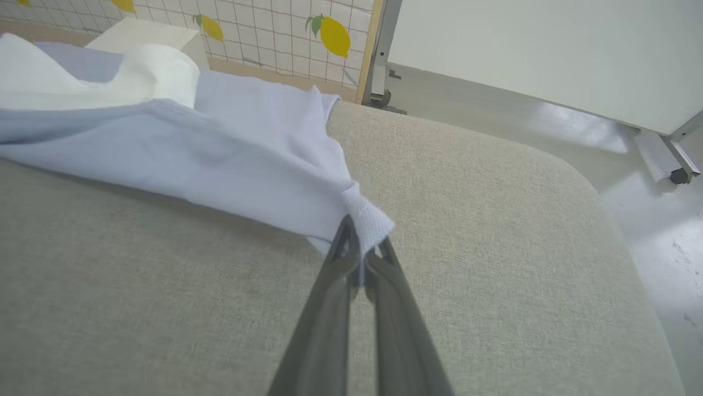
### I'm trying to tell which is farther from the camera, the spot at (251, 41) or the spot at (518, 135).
Probably the spot at (518, 135).

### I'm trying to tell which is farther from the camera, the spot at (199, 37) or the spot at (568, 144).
Probably the spot at (568, 144).

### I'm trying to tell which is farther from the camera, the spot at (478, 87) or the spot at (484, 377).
Probably the spot at (478, 87).

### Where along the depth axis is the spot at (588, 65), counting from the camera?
That's 82.7 centimeters.

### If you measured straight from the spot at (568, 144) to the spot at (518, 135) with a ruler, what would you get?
Just about 21.2 centimeters.

